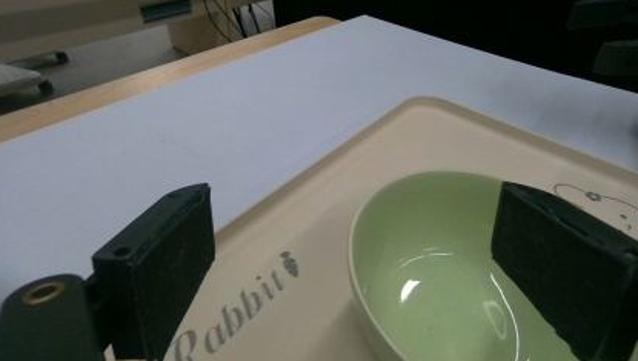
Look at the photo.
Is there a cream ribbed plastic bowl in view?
No.
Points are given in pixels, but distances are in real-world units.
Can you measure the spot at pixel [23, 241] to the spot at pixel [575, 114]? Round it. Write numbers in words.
Fifty-two centimetres.
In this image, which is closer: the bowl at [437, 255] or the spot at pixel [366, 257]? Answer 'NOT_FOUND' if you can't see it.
The spot at pixel [366, 257].
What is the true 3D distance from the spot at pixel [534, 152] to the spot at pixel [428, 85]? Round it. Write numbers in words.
Fifteen centimetres.
